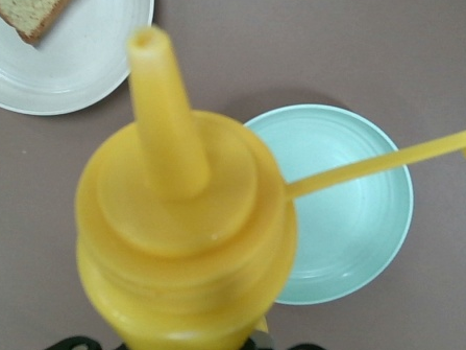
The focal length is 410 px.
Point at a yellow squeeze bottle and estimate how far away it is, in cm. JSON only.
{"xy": [187, 224], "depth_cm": 8.2}
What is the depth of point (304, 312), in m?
0.436
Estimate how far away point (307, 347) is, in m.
0.111
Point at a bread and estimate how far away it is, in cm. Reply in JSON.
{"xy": [29, 7], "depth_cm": 31.8}
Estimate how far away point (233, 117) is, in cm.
37.0
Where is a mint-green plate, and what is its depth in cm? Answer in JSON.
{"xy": [353, 224], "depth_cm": 39.5}
